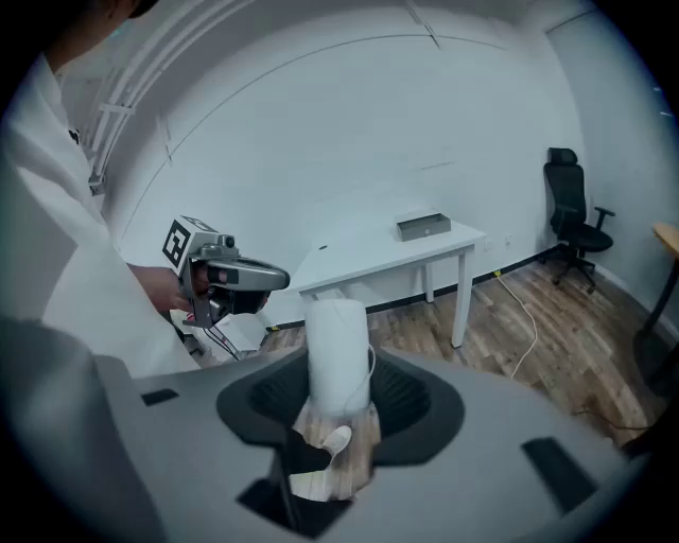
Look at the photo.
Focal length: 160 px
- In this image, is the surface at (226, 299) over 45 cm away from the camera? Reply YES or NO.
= NO
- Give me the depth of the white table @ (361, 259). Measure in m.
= 0.690
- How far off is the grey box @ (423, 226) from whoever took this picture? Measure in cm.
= 64.2
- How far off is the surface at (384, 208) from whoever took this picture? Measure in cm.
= 102.2
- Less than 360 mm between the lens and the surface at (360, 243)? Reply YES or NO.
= NO
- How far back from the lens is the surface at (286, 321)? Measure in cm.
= 149.9
